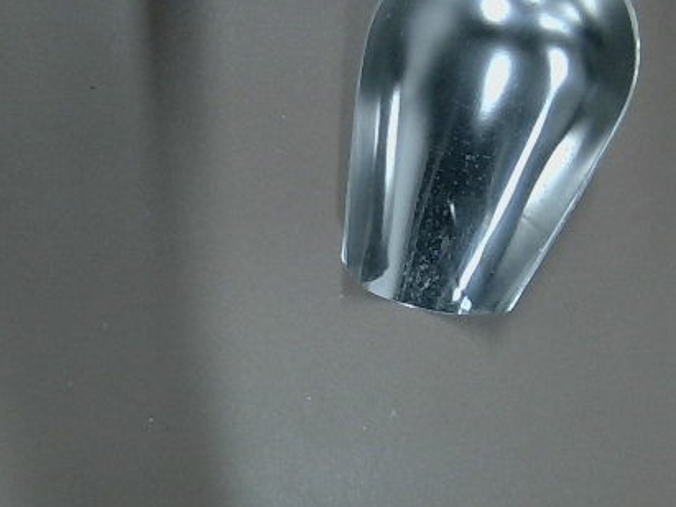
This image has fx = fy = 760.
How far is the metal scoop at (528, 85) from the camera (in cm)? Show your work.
Actual size ~ 9.8 cm
Edges: (365, 49), (627, 108)
Size in the image = sqrt((627 - 365)**2 + (108 - 49)**2) = 269 px
Depth = focal length * actual size / size in the image = 760 * 9.8 / 269 = 27.7 cm
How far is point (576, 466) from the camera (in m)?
0.32
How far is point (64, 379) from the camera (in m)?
0.32
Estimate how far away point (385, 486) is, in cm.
32.2
